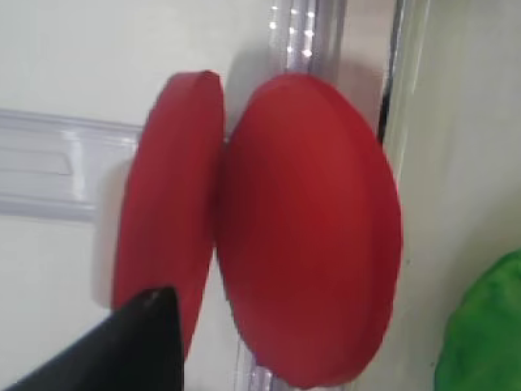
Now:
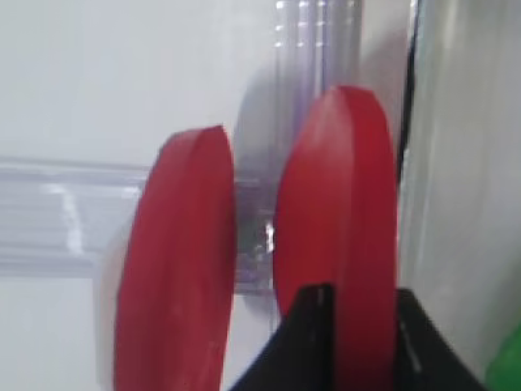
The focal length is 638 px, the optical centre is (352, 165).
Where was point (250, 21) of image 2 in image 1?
[249, 3]
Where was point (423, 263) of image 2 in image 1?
hidden
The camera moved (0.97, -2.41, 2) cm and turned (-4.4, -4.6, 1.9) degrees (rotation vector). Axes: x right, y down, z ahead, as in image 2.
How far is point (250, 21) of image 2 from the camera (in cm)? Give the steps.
Match in image 1: (249, 3)
Lens distortion: small
Without the rotation = (249, 3) rotated by (4.4, 4.6, -1.9) degrees = (293, -46)
Disparity in y = -46 - 21 = -67 px
Pixels from centre = -46 - 165 = -211 px
Depth = (focal length × move down - pixels from centre × move ahead) / disparity = (638 × (-2.41) - (-211) × 2) / (-67) = (-1537.58 - (-422)) / (-67) = -1115.58 / (-67) = 16.7 cm
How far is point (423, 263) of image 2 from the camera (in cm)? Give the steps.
Match in image 1: hidden, so can't triangulate
Depth ≈ 19.1 cm
